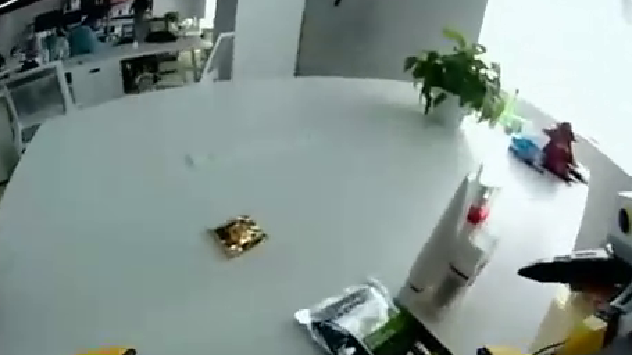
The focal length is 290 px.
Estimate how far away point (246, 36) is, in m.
2.37
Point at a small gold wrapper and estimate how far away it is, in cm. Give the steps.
Location: (236, 233)
Opposite edges: (220, 245), (258, 224)
Size in the image = sqrt((258 - 220)**2 + (245 - 224)**2) = 43 px
Actual size ~ 6.1 cm
Depth = focal length * actual size / size in the image = 290 * 6.1 / 43 = 41.1 cm
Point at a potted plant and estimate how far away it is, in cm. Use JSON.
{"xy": [454, 82], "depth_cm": 81.4}
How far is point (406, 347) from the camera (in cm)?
28.5
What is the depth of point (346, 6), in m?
2.65
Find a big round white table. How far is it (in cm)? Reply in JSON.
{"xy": [132, 248], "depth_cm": 34.8}
